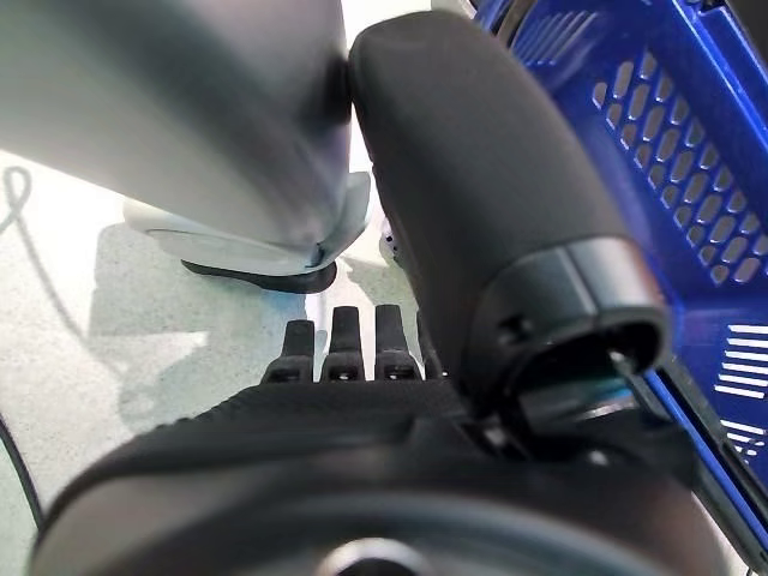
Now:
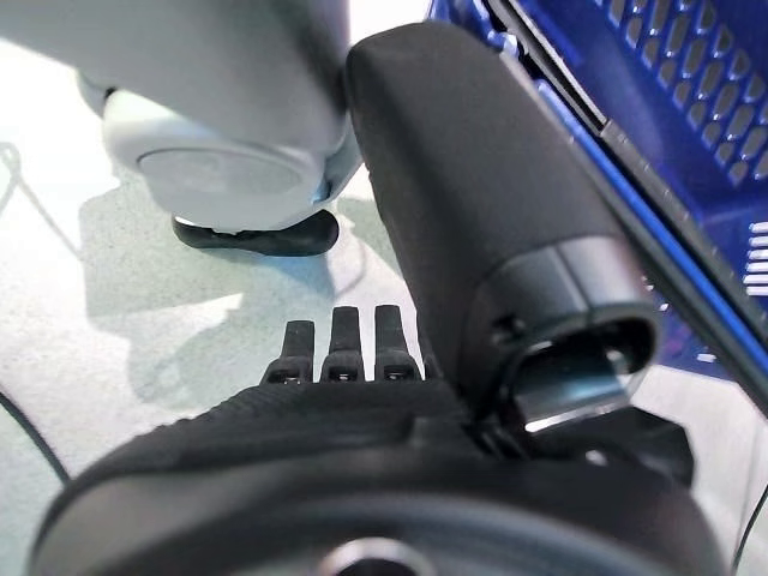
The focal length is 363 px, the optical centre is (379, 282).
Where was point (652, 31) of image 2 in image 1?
[646, 135]
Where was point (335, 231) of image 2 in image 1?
[333, 272]
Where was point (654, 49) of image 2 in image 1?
[648, 151]
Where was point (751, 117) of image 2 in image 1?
[735, 224]
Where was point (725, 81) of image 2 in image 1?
[712, 188]
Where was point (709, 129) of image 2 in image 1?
[695, 229]
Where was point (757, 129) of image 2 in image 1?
[740, 236]
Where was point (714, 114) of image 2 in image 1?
[700, 217]
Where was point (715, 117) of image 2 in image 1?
[701, 219]
